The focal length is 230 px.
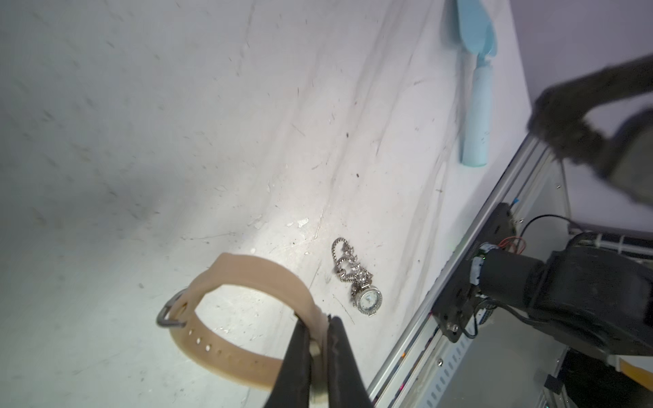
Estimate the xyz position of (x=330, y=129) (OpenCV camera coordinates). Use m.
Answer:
(0.008, -0.056, 0.192)

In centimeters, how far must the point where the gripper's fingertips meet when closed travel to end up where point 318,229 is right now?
10.4

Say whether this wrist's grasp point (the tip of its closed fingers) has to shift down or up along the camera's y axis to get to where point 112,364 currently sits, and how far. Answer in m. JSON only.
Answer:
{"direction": "down", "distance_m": 0.040}

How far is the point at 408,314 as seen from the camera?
0.267 m

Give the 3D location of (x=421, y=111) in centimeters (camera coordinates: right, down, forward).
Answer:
(10.7, -9.0, 24.5)

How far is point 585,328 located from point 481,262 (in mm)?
102

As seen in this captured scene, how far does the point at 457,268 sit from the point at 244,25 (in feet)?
1.102

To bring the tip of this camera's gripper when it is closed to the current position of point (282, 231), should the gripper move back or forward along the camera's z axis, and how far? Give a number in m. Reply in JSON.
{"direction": "forward", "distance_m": 0.084}

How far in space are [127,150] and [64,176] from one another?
30mm

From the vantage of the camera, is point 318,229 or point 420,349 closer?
point 318,229

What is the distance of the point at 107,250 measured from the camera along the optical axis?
0.129 meters

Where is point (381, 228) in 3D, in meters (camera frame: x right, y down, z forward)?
(0.061, 0.026, 0.232)

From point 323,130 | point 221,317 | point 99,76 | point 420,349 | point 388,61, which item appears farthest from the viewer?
point 420,349

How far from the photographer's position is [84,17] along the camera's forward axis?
11.6 cm

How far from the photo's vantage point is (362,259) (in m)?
0.224

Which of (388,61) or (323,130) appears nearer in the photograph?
(323,130)

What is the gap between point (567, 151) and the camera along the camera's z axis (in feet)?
0.278

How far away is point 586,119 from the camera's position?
0.294 ft

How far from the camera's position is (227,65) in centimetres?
15.0

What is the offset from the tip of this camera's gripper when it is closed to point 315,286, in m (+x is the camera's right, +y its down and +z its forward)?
(-0.005, 0.019, 0.105)

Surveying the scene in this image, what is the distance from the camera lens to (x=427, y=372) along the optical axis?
29.4 centimetres

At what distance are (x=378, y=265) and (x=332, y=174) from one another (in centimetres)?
10.3

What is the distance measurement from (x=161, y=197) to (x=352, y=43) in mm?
184

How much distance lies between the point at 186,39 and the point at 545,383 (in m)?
0.865

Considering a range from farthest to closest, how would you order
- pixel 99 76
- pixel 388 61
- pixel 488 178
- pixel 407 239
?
pixel 488 178 → pixel 407 239 → pixel 388 61 → pixel 99 76

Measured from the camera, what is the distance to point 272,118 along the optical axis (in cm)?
16.8

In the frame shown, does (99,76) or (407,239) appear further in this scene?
(407,239)
